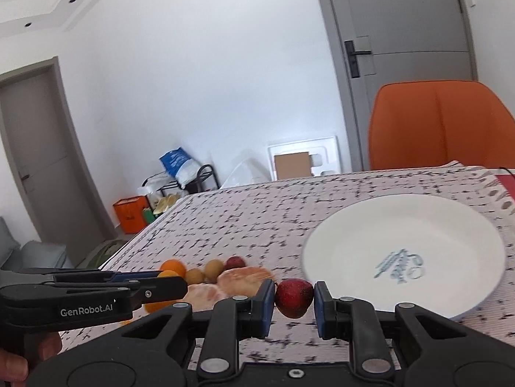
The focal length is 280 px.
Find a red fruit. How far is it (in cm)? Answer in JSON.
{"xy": [294, 297], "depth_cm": 12.7}
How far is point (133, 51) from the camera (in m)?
1.616
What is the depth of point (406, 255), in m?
0.285
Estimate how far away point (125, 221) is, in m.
2.379
